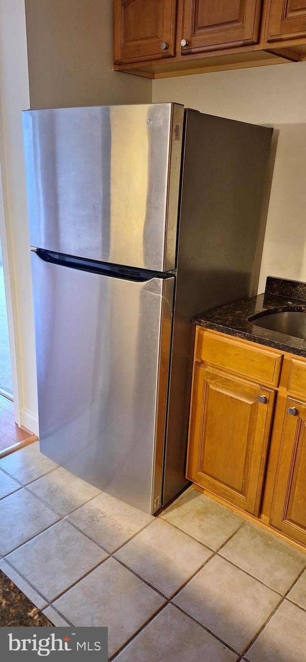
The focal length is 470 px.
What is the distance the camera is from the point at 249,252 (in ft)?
6.85

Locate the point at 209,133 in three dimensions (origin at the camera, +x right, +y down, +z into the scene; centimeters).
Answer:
(20, -68, 164)

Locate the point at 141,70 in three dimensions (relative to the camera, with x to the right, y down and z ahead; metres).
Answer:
(-0.05, -1.24, 2.26)

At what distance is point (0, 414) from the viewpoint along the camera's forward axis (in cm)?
271

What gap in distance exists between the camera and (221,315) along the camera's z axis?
188 cm

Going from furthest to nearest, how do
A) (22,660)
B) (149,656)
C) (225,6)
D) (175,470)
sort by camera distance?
(175,470) > (225,6) > (149,656) > (22,660)

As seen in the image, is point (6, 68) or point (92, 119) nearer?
point (92, 119)

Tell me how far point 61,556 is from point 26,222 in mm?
1397

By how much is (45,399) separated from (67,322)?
469 mm

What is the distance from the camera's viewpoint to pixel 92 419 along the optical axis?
6.62 ft

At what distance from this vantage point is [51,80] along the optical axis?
195cm

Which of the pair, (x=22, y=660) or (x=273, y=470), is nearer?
(x=22, y=660)

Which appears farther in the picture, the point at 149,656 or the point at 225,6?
the point at 225,6

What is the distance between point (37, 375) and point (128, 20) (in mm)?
1619

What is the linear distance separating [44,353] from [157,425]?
25.5 inches

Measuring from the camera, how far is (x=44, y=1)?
1856mm

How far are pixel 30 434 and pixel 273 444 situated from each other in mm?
1345

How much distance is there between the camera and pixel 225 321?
181cm

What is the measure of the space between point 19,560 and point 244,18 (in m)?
2.10

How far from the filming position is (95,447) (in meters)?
2.06

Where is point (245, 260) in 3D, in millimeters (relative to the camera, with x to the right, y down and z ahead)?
(405, -310, 2080)

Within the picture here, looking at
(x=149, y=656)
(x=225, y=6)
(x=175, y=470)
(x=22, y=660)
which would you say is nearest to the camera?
(x=22, y=660)

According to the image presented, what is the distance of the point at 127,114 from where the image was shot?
1529 mm
